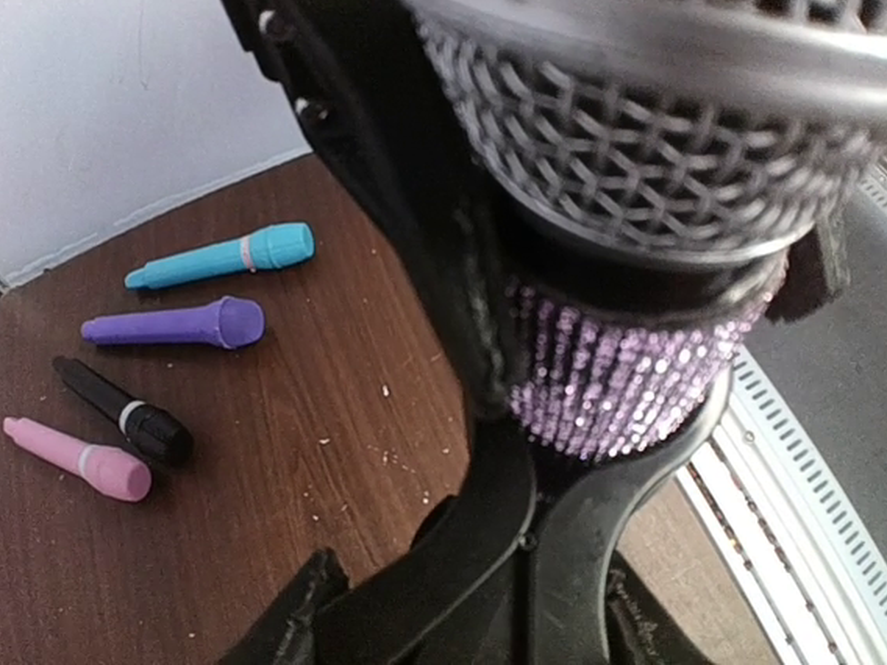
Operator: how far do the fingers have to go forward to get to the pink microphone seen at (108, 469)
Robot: ~0.219 m
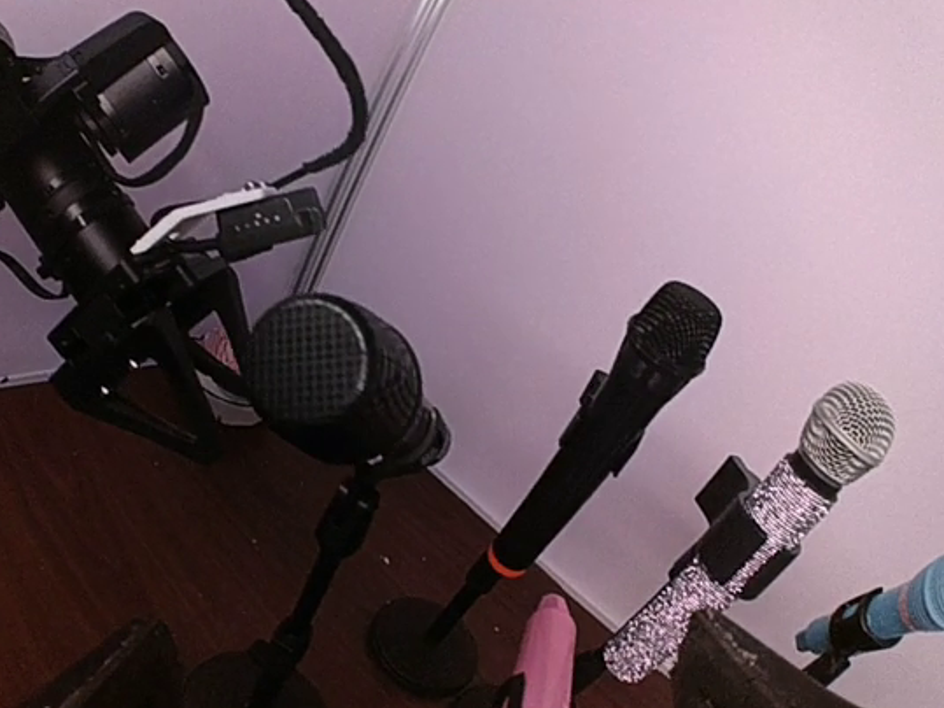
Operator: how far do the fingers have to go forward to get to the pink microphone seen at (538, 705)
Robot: ~0.083 m
